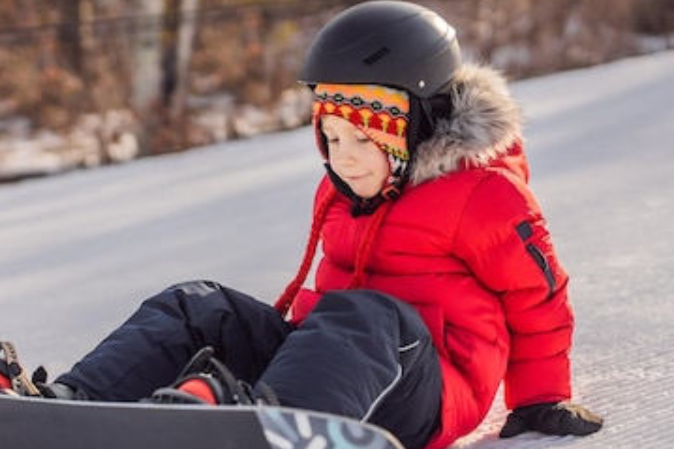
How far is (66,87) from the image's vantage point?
8981 millimetres

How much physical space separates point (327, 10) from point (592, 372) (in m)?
9.04

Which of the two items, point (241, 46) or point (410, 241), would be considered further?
point (241, 46)

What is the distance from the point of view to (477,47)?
10.8 metres

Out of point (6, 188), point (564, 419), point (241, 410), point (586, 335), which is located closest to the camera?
point (241, 410)

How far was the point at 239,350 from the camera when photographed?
2321 millimetres

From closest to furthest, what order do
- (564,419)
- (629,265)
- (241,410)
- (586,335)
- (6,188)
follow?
1. (241,410)
2. (564,419)
3. (586,335)
4. (629,265)
5. (6,188)

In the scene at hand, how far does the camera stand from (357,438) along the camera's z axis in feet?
5.58

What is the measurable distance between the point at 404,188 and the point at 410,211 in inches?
2.5

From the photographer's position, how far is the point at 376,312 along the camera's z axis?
6.79 feet

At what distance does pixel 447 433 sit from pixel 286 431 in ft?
2.20

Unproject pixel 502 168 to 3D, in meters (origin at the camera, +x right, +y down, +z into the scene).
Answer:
(0.35, -0.12, 2.51)

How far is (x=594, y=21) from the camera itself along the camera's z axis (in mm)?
10335

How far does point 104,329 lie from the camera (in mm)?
3691

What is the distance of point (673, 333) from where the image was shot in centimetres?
301

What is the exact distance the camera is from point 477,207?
240 centimetres

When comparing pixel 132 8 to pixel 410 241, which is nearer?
pixel 410 241

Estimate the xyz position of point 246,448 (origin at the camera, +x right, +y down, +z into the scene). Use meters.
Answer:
(-0.13, 0.33, 1.74)

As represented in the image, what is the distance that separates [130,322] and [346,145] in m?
0.58

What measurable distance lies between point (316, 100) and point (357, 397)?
0.81 metres

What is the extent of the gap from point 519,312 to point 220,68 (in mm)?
7888

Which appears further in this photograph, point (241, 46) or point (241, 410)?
point (241, 46)

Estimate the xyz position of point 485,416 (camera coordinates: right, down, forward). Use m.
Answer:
(0.30, 0.39, 2.44)
